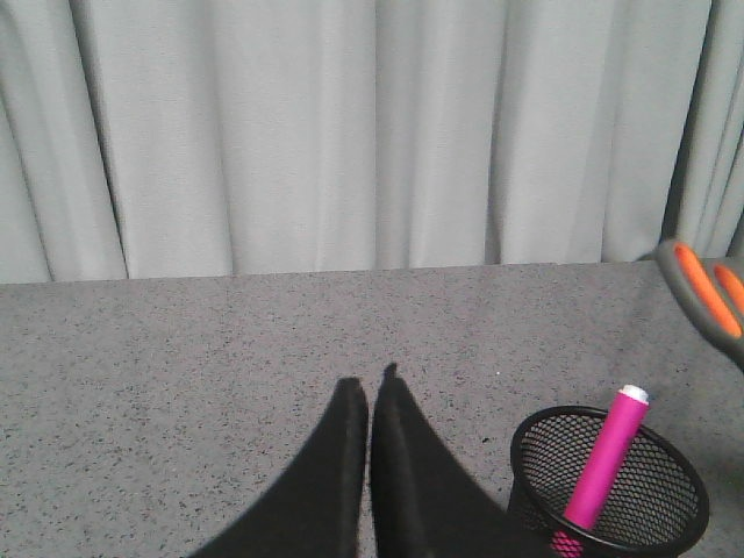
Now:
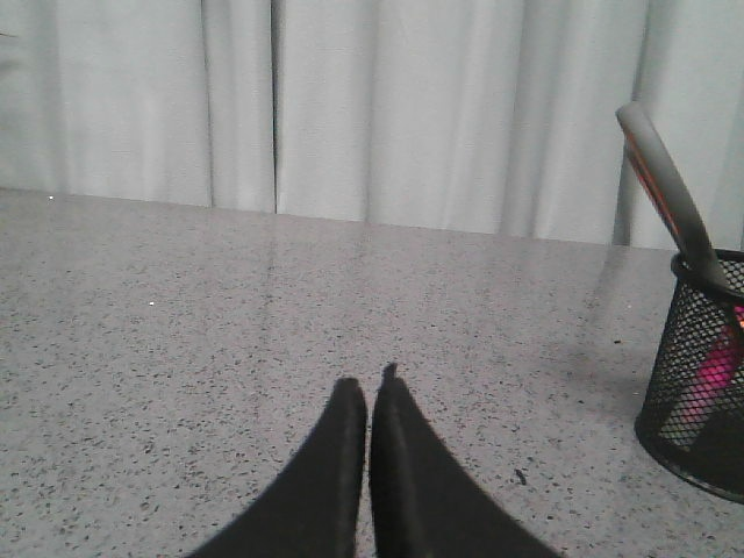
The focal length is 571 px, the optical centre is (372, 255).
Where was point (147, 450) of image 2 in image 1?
out of view
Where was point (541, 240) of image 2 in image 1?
[415, 269]
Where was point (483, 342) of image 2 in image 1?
hidden
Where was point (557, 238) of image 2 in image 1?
[433, 260]
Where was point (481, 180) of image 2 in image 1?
[351, 217]
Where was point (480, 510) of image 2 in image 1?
on the gripper
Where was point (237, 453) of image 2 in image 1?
out of view
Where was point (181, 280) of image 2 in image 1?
[15, 440]
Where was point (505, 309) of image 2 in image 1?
hidden
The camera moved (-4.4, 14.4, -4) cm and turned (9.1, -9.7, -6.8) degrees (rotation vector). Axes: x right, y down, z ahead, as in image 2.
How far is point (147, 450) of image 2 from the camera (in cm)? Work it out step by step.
Same point in image 1: out of view, so can't triangulate
Depth ≈ 25.8 cm
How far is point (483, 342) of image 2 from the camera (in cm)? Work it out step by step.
Same point in image 1: hidden, so can't triangulate
Depth ≈ 39.6 cm
